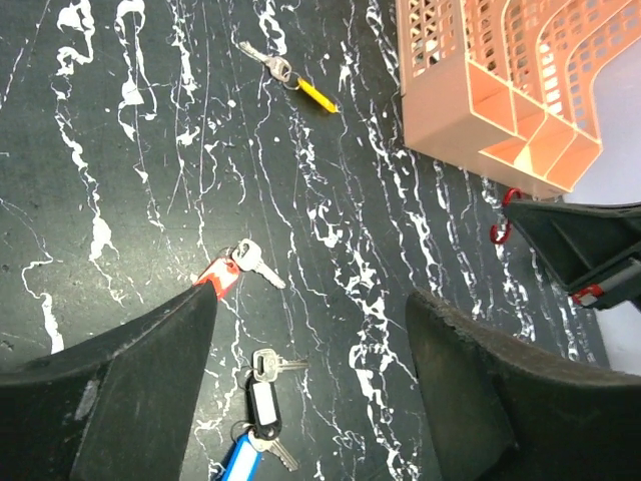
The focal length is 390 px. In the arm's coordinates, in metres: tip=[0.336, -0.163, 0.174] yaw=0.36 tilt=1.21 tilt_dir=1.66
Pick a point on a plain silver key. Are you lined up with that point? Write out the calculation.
Plain silver key: pixel (267, 365)
Spot straight below the gripper: (178, 316)
Offset right in the image ~ 0.071 m
Offset up in the image ~ -0.034 m
Image right, in the arm's axes = (cos(yaw), sin(yaw)) = (cos(0.36), sin(0.36)) = (0.936, 0.352)
Image up, in the arm's axes = (-sin(yaw), cos(yaw)) = (-0.352, 0.936)
Move = offset right * image right + offset up * image up = 0.071 * (0.936, 0.352) + (-0.034) * (-0.352, 0.936) = (0.078, -0.007) m
Goal = tip + move = (0.336, -0.163) + (0.078, -0.007) = (0.414, -0.170) m
Distance to move = sqrt(0.078**2 + (-0.007)**2) = 0.078 m
Lined up (within 0.02 m)? 0.078 >= 0.02, so no
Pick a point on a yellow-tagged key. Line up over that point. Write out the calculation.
Yellow-tagged key: pixel (303, 84)
Spot straight below the gripper: (178, 316)
Offset right in the image ~ 0.093 m
Offset up in the image ~ 0.218 m
Image right, in the arm's axes = (cos(yaw), sin(yaw)) = (cos(0.36), sin(0.36)) = (0.936, 0.352)
Image up, in the arm's axes = (-sin(yaw), cos(yaw)) = (-0.352, 0.936)
Move = offset right * image right + offset up * image up = 0.093 * (0.936, 0.352) + 0.218 * (-0.352, 0.936) = (0.010, 0.237) m
Goal = tip + move = (0.336, -0.163) + (0.010, 0.237) = (0.346, 0.074) m
Distance to move = sqrt(0.010**2 + 0.237**2) = 0.237 m
Lined up to begin with (within 0.02 m)? 0.237 >= 0.02, so no
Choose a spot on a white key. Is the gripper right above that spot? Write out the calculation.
White key: pixel (247, 255)
Spot straight below the gripper: (178, 316)
Offset right in the image ~ 0.049 m
Offset up in the image ~ 0.050 m
Image right, in the arm's axes = (cos(yaw), sin(yaw)) = (cos(0.36), sin(0.36)) = (0.936, 0.352)
Image up, in the arm's axes = (-sin(yaw), cos(yaw)) = (-0.352, 0.936)
Move = offset right * image right + offset up * image up = 0.049 * (0.936, 0.352) + 0.050 * (-0.352, 0.936) = (0.028, 0.064) m
Goal = tip + move = (0.336, -0.163) + (0.028, 0.064) = (0.364, -0.099) m
Distance to move = sqrt(0.028**2 + 0.064**2) = 0.070 m
Lined up (within 0.02 m)? 0.070 >= 0.02, so no
